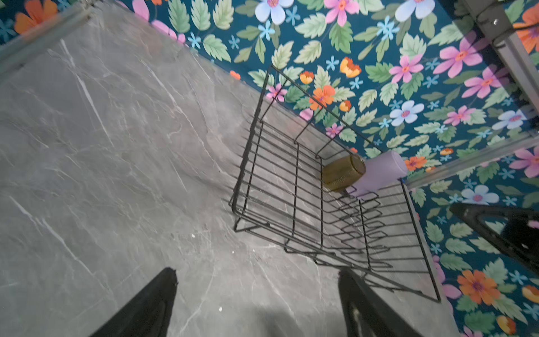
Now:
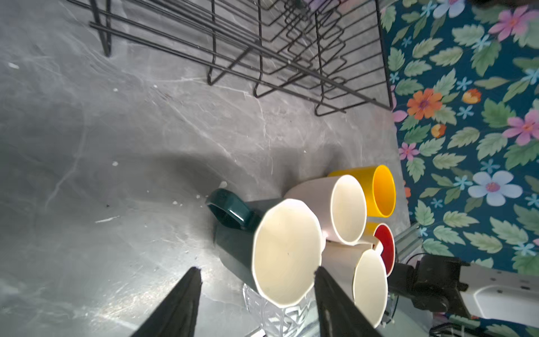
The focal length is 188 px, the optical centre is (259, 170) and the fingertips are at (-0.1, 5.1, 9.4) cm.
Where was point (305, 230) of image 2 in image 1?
out of view
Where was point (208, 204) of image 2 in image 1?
out of view
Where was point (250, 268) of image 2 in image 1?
out of view
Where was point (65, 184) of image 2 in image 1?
[191, 321]
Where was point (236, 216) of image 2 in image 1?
out of view
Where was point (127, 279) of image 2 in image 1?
out of view
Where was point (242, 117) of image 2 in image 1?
[304, 279]
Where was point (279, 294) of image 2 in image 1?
out of view
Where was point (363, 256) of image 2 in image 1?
out of view
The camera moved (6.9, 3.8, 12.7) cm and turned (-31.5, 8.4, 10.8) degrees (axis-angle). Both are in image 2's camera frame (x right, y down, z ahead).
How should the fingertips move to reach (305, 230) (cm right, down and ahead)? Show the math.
In image 1: out of view, so can't triangulate
Depth ≈ 19.9 cm
Right of the camera ≈ 4.9 cm
Down from the camera ≈ 5.9 cm
From the fingertips = (right, down, depth) - fingertips = (4.9, 5.9, 19.9) - (-0.1, 5.1, 9.4) = (5.0, 0.8, 10.5) cm
Between the fingers? no
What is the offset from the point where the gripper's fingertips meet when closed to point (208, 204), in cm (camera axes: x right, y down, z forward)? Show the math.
In image 1: out of view, so can't triangulate
Depth ≈ 17.1 cm
Right of the camera ≈ -4.6 cm
Down from the camera ≈ 2.9 cm
From the fingertips = (right, down, depth) - fingertips = (-4.6, 2.9, 17.1) - (-0.1, 5.1, 9.4) = (-4.5, -2.2, 7.7) cm
Between the fingers? no
